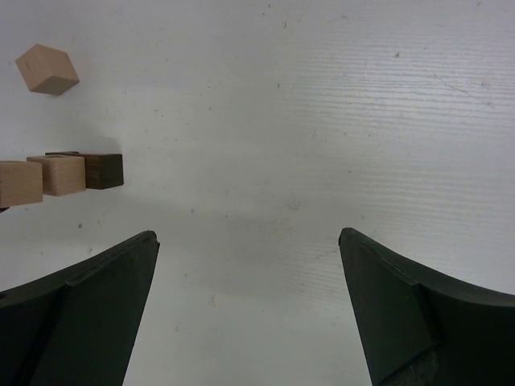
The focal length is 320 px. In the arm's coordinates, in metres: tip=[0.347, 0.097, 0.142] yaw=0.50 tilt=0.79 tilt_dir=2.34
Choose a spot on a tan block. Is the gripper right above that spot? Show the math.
Tan block: at (20, 177)
Going straight down, the gripper lands at: (291, 202)
Gap right in the picture ≈ -0.173 m
Gap up in the picture ≈ 0.026 m
Picture right, in the arm's axes = (cos(yaw), sin(yaw)) = (cos(0.50), sin(0.50)) = (0.878, 0.479)
Picture up, in the arm's axes = (-sin(yaw), cos(yaw)) = (-0.479, 0.878)
Move = gap right × picture right + gap up × picture up = -0.173 × (0.878, 0.479) + 0.026 × (-0.479, 0.878) = (-0.164, -0.060) m
Target = tip + move = (0.347, 0.097) + (-0.164, -0.060) = (0.183, 0.037) m
Distance to move = √((-0.164)² + (-0.060)²) = 0.175 m
Lined up (within 0.02 m)? 0.175 ≥ 0.02, so no
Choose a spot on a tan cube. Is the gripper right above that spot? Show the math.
Tan cube: at (47, 70)
Going straight down, the gripper lands at: (291, 202)
Gap right in the picture ≈ -0.200 m
Gap up in the picture ≈ 0.112 m
Picture right, in the arm's axes = (cos(yaw), sin(yaw)) = (cos(0.50), sin(0.50)) = (0.878, 0.479)
Picture up, in the arm's axes = (-sin(yaw), cos(yaw)) = (-0.479, 0.878)
Move = gap right × picture right + gap up × picture up = -0.200 × (0.878, 0.479) + 0.112 × (-0.479, 0.878) = (-0.229, 0.003) m
Target = tip + move = (0.347, 0.097) + (-0.229, 0.003) = (0.118, 0.100) m
Distance to move = √((-0.229)² + 0.003²) = 0.229 m
Lined up (within 0.02 m)? 0.229 ≥ 0.02, so no
